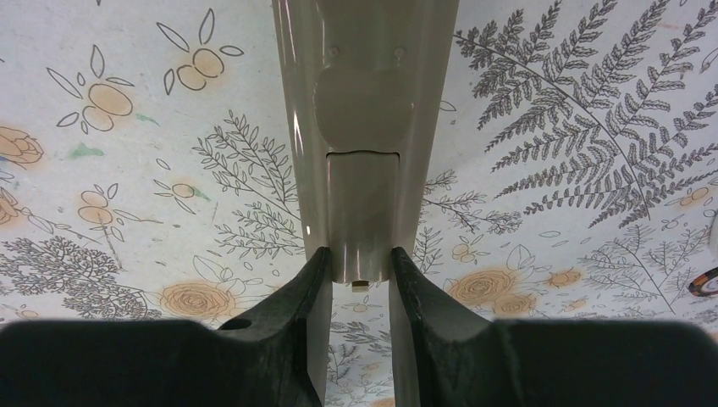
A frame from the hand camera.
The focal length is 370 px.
### I'd like to know which is nearer the camera: pixel (503,37) or pixel (635,315).
Pixel (503,37).

### Judging by depth only, is pixel (43,266) nearer to the viewer than pixel (520,110)?
No.

### Which object, pixel (573,247) or pixel (416,91), has more distance to the camera?
Pixel (573,247).

### Range to pixel (267,270)? Spell it out.
Twenty centimetres.

